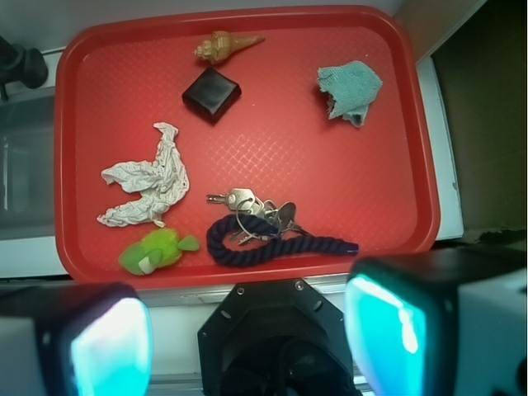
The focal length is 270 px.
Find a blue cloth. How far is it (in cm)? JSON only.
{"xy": [349, 89], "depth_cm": 26.9}
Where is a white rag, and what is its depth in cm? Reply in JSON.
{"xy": [147, 184], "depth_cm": 27.4}
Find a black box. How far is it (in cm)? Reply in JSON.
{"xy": [211, 95], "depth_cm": 28.0}
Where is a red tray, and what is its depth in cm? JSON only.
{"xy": [412, 124], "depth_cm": 29.6}
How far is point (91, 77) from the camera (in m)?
0.30
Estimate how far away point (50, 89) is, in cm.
30.1
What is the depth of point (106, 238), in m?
0.28
